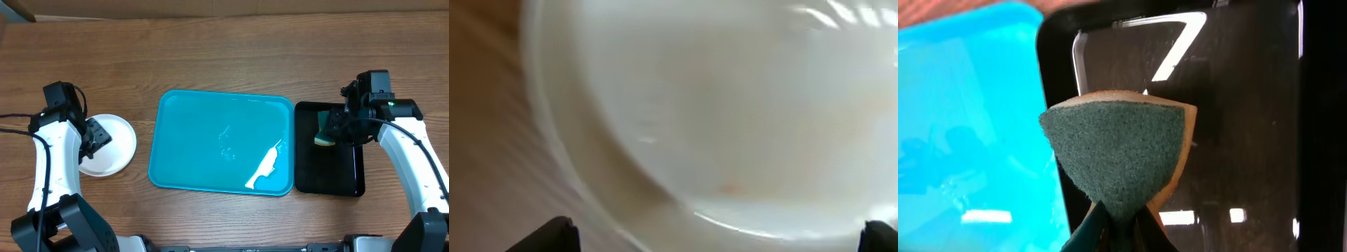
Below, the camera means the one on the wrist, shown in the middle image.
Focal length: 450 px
Operator: How far off is pixel (566,123) from the plates at (815,37)? I need it in centimetres. Roughly is fine. Answer in JSON.
Robot: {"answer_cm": 10}
Operator: How far is the plates at (815,37) from me, looking through this camera? I need it in centimetres. Roughly is fine. Answer in JSON.
Robot: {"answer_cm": 17}
Operator: Pixel (542,114) vs pixel (836,85), which is nearer the lens? Answer in JSON.
Robot: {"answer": "pixel (836,85)"}
Operator: Give me the depth of pixel (789,233). I need it in centimetres. Roughly is fine. Answer in JSON.
Robot: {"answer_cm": 19}
Operator: What is the depth value of pixel (704,19)? I need it in centimetres. Roughly is fine. Answer in JSON.
Robot: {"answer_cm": 17}
Operator: More than 40 centimetres between the camera and pixel (566,123)? Answer in JSON.
Robot: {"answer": false}
Operator: What is the depth value of pixel (613,208)? I need it in centimetres. Roughly is fine. Answer in JSON.
Robot: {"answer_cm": 19}
Operator: Camera-to-pixel (779,136) range? I need it in centimetres. Roughly is fine. Answer in JSON.
Robot: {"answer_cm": 18}
